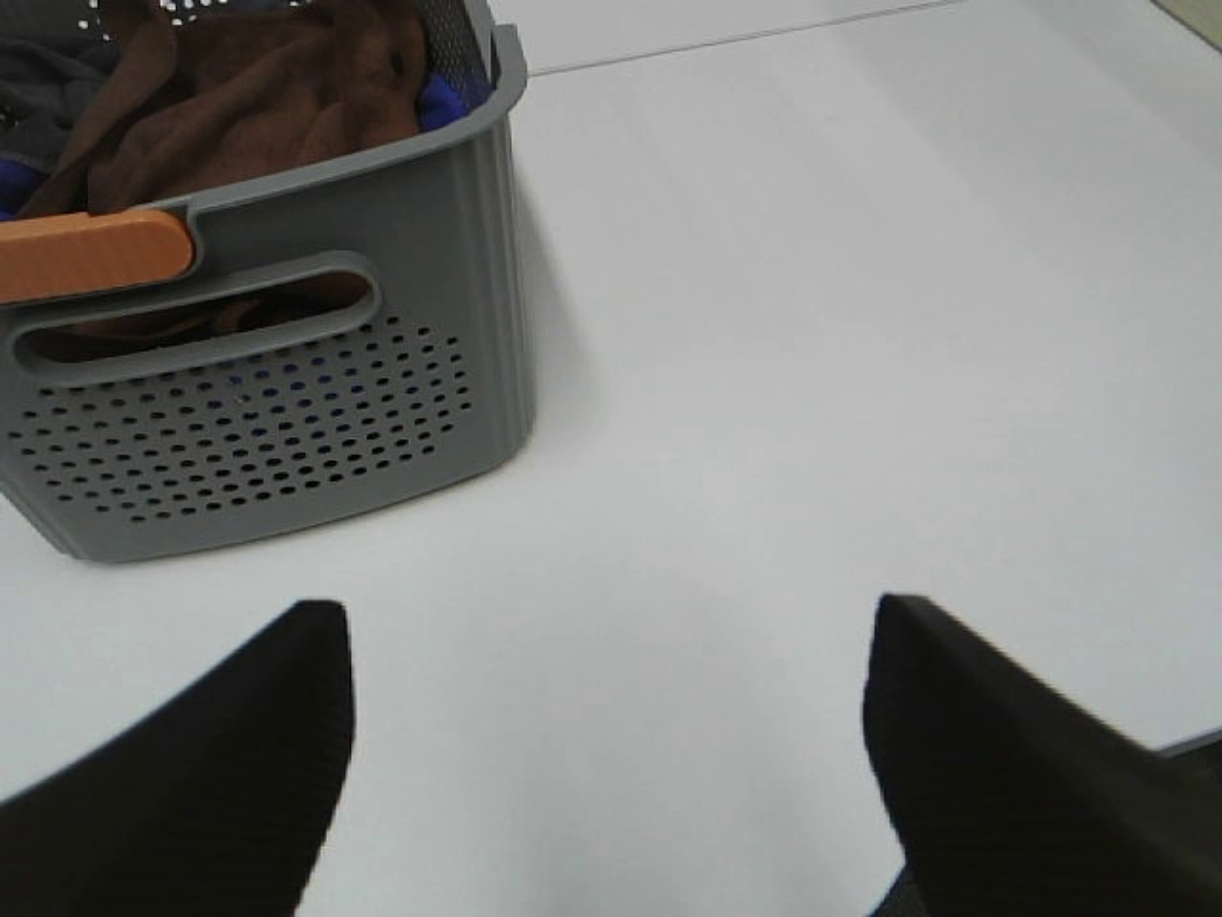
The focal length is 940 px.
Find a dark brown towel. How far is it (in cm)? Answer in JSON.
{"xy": [231, 96], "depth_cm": 47.9}
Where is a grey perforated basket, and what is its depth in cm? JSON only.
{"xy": [239, 438], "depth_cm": 38.0}
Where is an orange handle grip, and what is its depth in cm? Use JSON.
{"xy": [73, 253], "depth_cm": 29.2}
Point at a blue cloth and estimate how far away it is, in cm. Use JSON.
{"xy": [440, 106], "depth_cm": 55.5}
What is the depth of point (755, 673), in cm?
39.0
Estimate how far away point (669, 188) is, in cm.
61.3
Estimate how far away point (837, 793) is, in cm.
35.7
